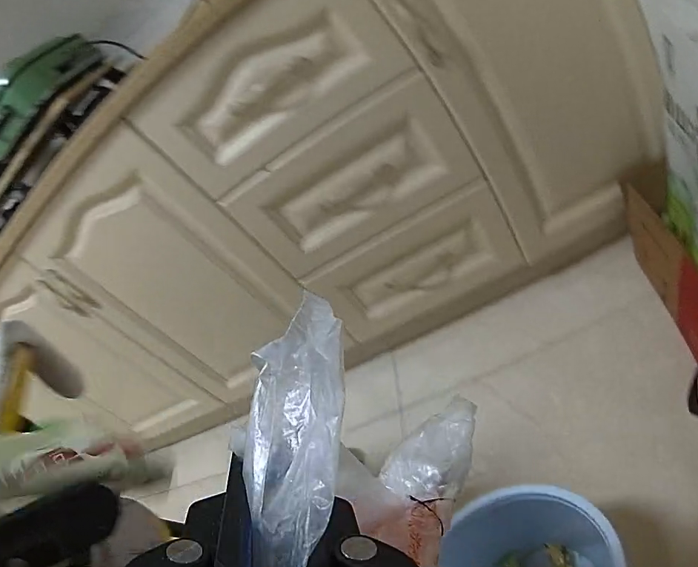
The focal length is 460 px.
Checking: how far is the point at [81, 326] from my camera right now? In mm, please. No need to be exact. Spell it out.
Nine hundred eight millimetres.
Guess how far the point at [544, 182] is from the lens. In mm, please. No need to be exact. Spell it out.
Seven hundred fifty-seven millimetres.
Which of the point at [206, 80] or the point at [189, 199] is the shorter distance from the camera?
The point at [206, 80].
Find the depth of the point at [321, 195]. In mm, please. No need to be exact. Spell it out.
Seven hundred fifty-five millimetres.
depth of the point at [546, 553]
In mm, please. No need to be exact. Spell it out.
Five hundred forty-two millimetres.
